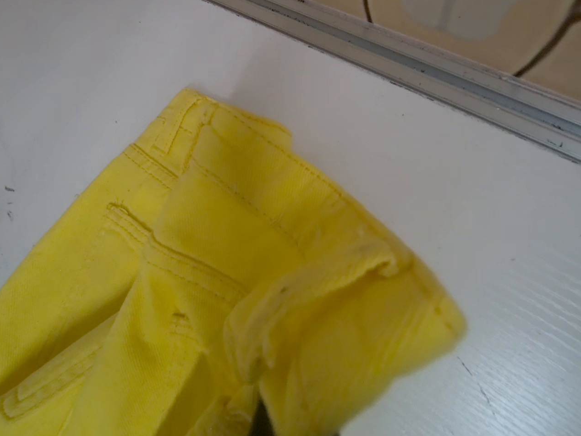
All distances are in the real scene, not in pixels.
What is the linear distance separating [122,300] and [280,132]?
0.497ft

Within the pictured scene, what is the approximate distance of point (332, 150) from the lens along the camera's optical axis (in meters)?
0.202

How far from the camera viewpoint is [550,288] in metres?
0.160

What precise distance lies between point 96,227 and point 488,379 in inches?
10.26

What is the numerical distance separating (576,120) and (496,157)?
3.70 inches

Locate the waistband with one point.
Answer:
(317, 294)

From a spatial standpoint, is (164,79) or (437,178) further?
(164,79)

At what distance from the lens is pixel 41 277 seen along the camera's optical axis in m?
0.223

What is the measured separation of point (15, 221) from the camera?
10.31 inches

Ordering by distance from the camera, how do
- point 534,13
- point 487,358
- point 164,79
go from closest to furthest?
point 487,358 < point 534,13 < point 164,79

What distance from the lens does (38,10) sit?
31.3 cm

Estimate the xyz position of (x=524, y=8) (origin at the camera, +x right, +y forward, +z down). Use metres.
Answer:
(0.145, 0.183, -0.121)

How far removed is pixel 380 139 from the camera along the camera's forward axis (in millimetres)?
196

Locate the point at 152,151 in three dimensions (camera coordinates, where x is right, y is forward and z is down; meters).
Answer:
(-0.105, 0.232, -0.048)

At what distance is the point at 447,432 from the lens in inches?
6.31

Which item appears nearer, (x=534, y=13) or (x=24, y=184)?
(x=534, y=13)

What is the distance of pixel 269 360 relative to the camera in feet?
0.310

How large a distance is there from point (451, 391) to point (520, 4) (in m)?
0.216
